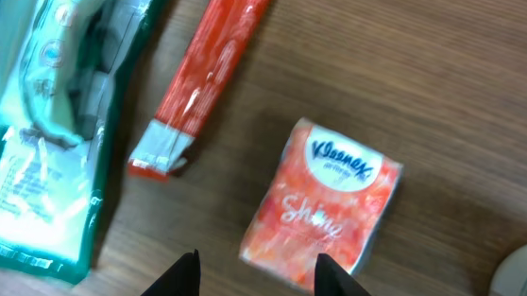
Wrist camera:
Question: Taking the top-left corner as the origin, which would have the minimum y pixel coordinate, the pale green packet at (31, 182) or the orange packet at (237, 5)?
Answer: the orange packet

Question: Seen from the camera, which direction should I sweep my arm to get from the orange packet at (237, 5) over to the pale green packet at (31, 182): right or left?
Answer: left

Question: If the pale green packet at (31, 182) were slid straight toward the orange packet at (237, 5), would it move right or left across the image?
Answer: right

